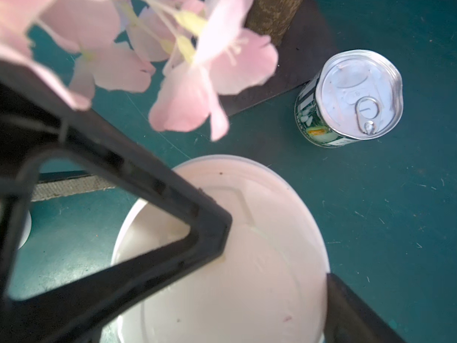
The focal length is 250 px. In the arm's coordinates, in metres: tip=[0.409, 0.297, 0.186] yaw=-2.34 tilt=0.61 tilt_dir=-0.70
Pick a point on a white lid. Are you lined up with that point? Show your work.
White lid: pixel (229, 328)
Going straight down, the gripper lands at: (206, 300)
Gap right in the image ≈ 0.009 m
Gap up in the image ≈ -0.009 m
Image right, in the arm's axes = (cos(yaw), sin(yaw)) = (cos(-2.34), sin(-2.34)) = (-0.696, -0.718)
Image up, in the arm's axes = (-sin(yaw), cos(yaw)) = (0.718, -0.696)
Move = gap right × image right + gap up × image up = 0.009 × (-0.696, -0.718) + (-0.009) × (0.718, -0.696) = (-0.013, 0.000) m
Target = tip + move = (0.409, 0.297) + (-0.013, 0.000) = (0.396, 0.297) m
Length of the move = √((-0.013)² + 0.000²) = 0.013 m
Lined up (within 0.02 m)? 0.013 < 0.02, so yes
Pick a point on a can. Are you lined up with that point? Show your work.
Can: pixel (348, 103)
Going straight down, the gripper lands at: (206, 300)
Gap right in the image ≈ 0.118 m
Gap up in the image ≈ 0.113 m
Image right, in the arm's axes = (cos(yaw), sin(yaw)) = (cos(-2.34), sin(-2.34)) = (-0.696, -0.718)
Image up, in the arm's axes = (-sin(yaw), cos(yaw)) = (0.718, -0.696)
Move = gap right × image right + gap up × image up = 0.118 × (-0.696, -0.718) + 0.113 × (0.718, -0.696) = (-0.001, -0.163) m
Target = tip + move = (0.409, 0.297) + (-0.001, -0.163) = (0.408, 0.134) m
Length of the move = √((-0.001)² + (-0.163)²) = 0.163 m
Lined up (within 0.02 m)? 0.163 ≥ 0.02, so no
